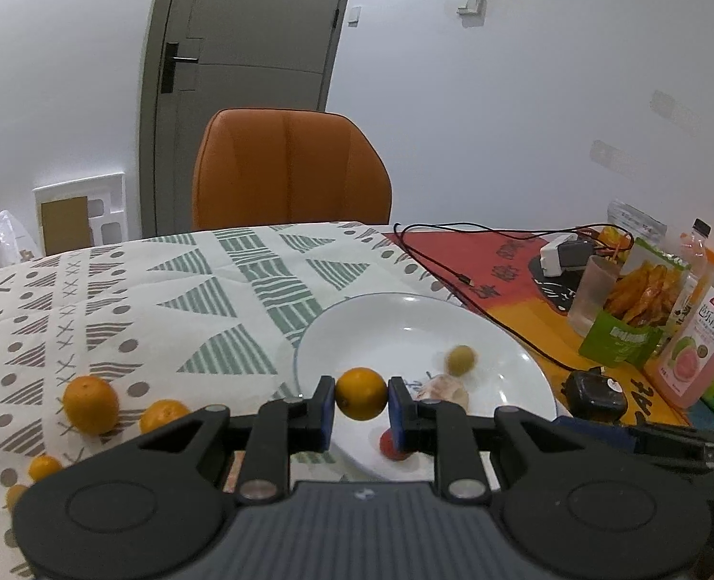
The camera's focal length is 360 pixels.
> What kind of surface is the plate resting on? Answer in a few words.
A table with a patterned tablecloth
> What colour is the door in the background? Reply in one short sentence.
The door is grey.
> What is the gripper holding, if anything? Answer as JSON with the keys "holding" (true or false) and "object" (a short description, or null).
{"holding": true, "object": "small round orange fruit"}
> What is the depth value of the plastic cup located at (x=595, y=293), in cm? Leave out the unit.
37.5
